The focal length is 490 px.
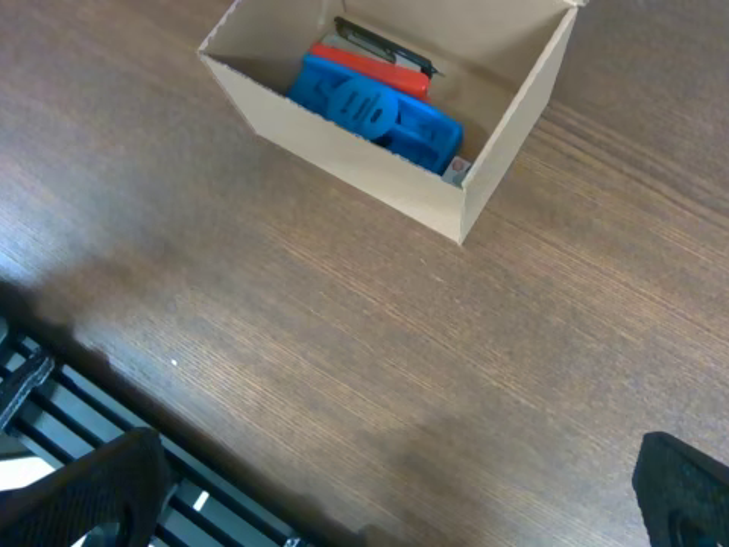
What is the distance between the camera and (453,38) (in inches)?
14.52

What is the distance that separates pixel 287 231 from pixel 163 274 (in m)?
0.103

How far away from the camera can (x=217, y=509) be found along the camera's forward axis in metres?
0.328

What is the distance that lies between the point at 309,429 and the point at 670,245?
0.286 metres

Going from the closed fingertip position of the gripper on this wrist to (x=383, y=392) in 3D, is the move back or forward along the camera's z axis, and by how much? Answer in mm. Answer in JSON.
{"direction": "forward", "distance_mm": 249}

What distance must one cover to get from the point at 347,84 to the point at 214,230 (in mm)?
152

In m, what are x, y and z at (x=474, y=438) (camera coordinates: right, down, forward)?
(0.074, 0.111, 0.326)

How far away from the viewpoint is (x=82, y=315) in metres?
0.398

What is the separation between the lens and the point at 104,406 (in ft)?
1.174

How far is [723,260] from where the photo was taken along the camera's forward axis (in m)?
0.323

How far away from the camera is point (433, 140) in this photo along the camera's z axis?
366 millimetres

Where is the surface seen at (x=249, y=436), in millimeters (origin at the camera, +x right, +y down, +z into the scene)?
(-80, 115, 353)

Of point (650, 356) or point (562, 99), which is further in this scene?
point (562, 99)

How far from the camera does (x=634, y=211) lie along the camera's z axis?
342 mm

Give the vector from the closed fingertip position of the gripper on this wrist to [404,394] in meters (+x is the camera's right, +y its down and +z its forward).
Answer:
(0.021, 0.049, 0.246)

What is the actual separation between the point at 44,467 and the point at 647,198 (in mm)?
479

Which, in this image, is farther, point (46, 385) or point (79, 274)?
point (79, 274)

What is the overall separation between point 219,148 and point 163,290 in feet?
0.406

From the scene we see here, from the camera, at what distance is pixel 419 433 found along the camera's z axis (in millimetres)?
333

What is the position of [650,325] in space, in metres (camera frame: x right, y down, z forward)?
(0.196, 0.036, 0.322)

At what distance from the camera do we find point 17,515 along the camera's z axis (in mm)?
64

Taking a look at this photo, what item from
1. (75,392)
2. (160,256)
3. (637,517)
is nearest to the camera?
(637,517)

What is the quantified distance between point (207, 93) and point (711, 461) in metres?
0.441

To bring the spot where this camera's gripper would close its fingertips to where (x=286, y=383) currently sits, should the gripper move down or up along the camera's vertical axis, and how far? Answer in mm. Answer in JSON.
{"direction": "down", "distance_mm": 44}

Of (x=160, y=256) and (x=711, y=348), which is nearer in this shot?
(x=711, y=348)

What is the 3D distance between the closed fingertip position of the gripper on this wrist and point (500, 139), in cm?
22.2

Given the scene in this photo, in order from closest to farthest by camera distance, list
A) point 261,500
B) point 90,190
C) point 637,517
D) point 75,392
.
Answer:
point 637,517 → point 261,500 → point 75,392 → point 90,190
